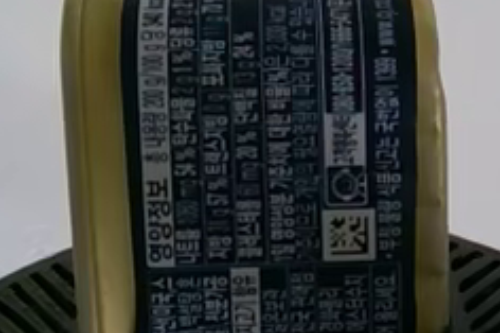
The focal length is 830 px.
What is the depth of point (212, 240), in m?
0.102
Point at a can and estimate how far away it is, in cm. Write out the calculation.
Location: (253, 124)
Opposite edges: (76, 294), (446, 268)
Size in pixels = sqrt((446 - 76)**2 + (294 - 268)**2) = 371 px
True size ~ 4.7 cm
Distance = focal length * true size / size in pixels = 830 * 4.7 / 371 = 10.5 cm
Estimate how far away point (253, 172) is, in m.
0.101
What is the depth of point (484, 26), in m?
0.743
